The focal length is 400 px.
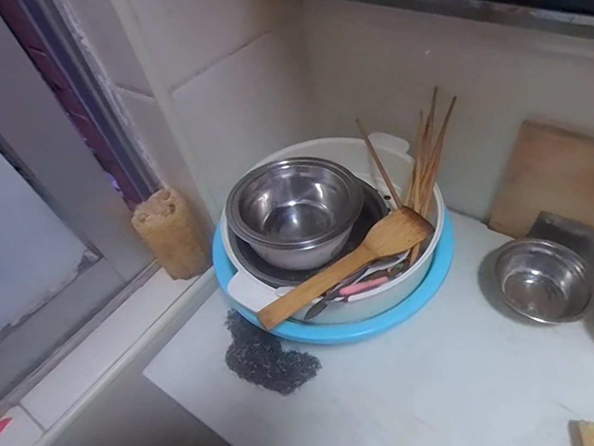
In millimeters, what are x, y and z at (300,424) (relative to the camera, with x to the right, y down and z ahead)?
(5, 246, 484)

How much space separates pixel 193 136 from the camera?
0.558 m

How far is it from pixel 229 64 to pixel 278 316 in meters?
0.334

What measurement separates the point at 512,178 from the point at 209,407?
0.521 metres

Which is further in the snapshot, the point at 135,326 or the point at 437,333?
the point at 135,326

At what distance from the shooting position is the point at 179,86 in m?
0.479

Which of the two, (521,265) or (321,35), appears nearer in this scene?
(521,265)

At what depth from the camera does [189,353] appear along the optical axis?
571mm

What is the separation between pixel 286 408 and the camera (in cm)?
49.7

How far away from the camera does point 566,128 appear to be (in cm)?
46.9

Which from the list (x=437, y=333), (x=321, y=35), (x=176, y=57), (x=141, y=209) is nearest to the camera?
(x=176, y=57)

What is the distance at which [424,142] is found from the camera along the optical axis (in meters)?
0.542

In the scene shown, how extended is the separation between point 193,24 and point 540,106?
0.531 metres

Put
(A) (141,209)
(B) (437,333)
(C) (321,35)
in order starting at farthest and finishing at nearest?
(C) (321,35) → (A) (141,209) → (B) (437,333)

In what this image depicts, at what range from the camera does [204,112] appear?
54.4 cm

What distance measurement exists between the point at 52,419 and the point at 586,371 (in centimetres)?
67.7

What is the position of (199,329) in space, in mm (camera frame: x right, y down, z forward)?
(-139, 155, 590)

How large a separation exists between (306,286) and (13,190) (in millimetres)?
347

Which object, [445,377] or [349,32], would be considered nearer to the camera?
[445,377]

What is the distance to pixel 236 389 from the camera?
0.525 metres

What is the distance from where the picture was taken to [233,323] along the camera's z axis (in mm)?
566

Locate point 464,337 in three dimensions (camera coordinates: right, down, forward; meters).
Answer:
(0.226, 0.154, 0.514)

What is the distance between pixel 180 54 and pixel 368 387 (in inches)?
18.15
